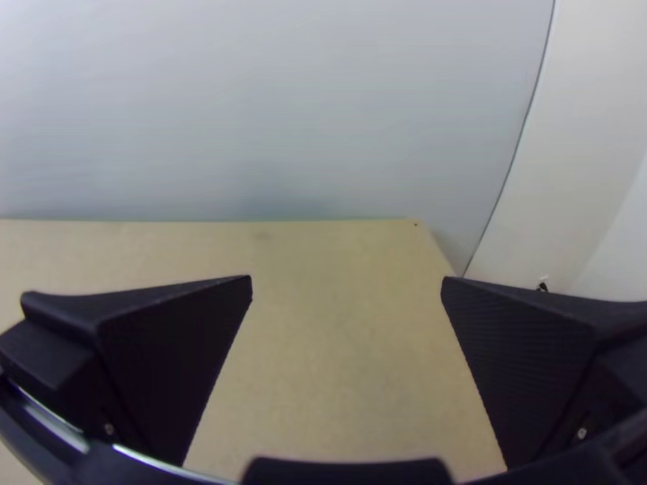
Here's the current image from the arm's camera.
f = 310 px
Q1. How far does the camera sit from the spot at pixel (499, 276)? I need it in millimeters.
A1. 965 mm

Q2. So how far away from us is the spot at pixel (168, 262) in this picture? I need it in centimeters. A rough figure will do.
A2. 46 cm

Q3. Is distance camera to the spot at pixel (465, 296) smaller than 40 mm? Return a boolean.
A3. false

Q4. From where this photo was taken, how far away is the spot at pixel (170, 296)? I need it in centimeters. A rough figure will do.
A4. 7 cm

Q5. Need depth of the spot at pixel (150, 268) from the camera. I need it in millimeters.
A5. 443 mm

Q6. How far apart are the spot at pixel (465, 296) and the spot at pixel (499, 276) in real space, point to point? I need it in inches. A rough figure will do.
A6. 41 in

